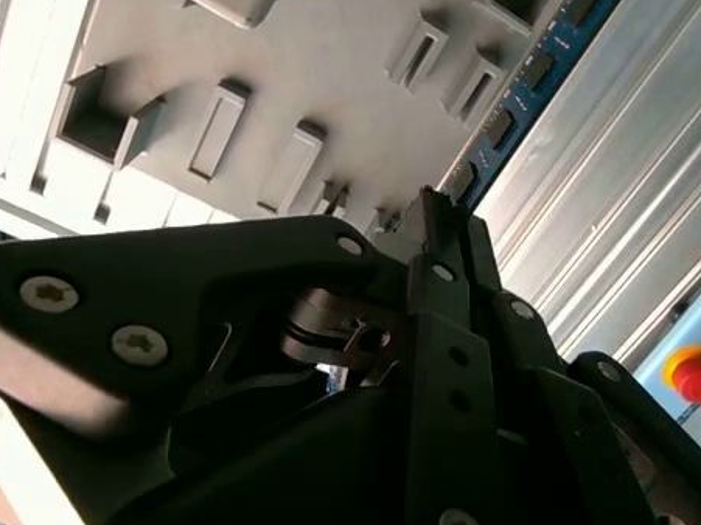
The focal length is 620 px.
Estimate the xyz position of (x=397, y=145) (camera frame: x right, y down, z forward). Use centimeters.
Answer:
(2.8, -6.8, 36.0)

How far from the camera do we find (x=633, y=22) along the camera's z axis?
32.6 cm

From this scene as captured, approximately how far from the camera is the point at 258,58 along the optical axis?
1.117ft

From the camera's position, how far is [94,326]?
0.077 m

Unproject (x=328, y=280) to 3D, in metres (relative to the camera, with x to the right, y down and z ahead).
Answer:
(-0.004, 0.003, 0.110)

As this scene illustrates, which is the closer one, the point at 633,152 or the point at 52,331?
the point at 52,331

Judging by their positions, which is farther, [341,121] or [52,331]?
[341,121]

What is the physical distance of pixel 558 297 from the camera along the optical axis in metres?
0.410

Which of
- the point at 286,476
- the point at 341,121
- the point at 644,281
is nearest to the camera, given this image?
the point at 286,476

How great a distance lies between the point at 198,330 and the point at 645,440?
0.257 ft

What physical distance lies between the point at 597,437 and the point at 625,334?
0.369m

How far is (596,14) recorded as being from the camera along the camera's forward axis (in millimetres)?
147

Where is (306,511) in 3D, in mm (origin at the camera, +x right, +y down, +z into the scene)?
(-5, 28, 68)

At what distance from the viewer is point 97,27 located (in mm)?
338

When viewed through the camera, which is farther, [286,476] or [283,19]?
[283,19]

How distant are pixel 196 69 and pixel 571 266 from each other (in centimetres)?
25.9

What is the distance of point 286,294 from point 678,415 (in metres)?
0.397

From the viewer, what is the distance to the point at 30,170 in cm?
38.7

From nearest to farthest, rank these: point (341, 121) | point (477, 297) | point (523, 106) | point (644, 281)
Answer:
point (477, 297) → point (523, 106) → point (341, 121) → point (644, 281)

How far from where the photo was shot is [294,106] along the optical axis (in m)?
0.352

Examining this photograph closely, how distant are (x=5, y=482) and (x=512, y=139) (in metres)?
0.130

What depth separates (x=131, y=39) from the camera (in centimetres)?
34.0

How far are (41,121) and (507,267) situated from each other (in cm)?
29.6
